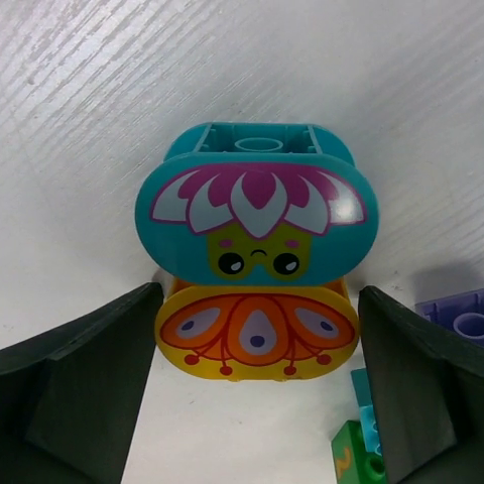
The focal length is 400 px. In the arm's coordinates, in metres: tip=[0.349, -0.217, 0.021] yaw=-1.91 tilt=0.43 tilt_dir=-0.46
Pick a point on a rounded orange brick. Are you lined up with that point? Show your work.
Rounded orange brick: at (257, 342)
Going straight down, the gripper lands at: (257, 293)
Gap right in the image: about -0.001 m
Gap up in the image: about 0.003 m
Image right, in the arm's axes = (cos(yaw), sin(yaw)) = (cos(-1.91), sin(-1.91)) = (-0.333, -0.943)
Image up, in the arm's axes = (-sin(yaw), cos(yaw)) = (0.943, -0.333)
Move = gap right * image right + gap up * image up = -0.001 * (-0.333, -0.943) + 0.003 * (0.943, -0.333) = (0.003, 0.000) m
New position = tip + move = (0.349, -0.217) + (0.003, 0.000) = (0.352, -0.217) m
Distance to move = sqrt(0.003^2 + 0.000^2) = 0.003 m
Lined up (within 0.02 m)? 0.003 < 0.02, so yes
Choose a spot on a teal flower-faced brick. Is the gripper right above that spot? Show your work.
Teal flower-faced brick: at (257, 216)
Going straight down, the gripper lands at: (257, 293)
Gap right in the image: about 0.000 m
Gap up in the image: about 0.046 m
Image right, in the arm's axes = (cos(yaw), sin(yaw)) = (cos(-1.91), sin(-1.91)) = (-0.333, -0.943)
Image up, in the arm's axes = (-sin(yaw), cos(yaw)) = (0.943, -0.333)
Move = gap right * image right + gap up * image up = 0.000 * (-0.333, -0.943) + 0.046 * (0.943, -0.333) = (0.043, -0.015) m
New position = tip + move = (0.349, -0.217) + (0.043, -0.015) = (0.392, -0.232) m
Distance to move = sqrt(0.043^2 + (-0.015)^2) = 0.046 m
Lined up (within 0.02 m)? 0.046 >= 0.02, so no
